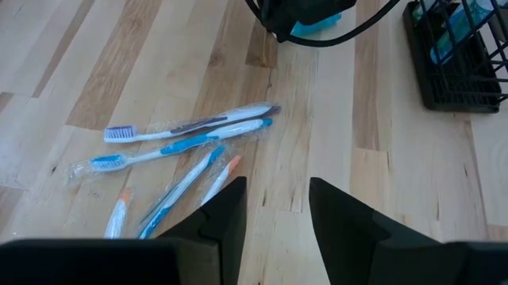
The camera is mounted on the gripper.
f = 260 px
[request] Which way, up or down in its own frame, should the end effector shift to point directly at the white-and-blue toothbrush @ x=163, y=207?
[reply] down
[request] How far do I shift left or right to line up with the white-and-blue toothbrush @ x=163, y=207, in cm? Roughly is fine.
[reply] left: 10 centimetres
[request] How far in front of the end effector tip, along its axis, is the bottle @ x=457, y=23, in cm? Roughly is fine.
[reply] approx. 20 centimetres
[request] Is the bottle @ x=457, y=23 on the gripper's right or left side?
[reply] right
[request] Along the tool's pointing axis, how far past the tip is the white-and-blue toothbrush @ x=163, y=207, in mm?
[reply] approx. 107 millimetres
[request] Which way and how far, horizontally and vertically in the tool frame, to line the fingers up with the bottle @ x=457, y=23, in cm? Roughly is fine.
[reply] right: 20 centimetres, up: 8 centimetres
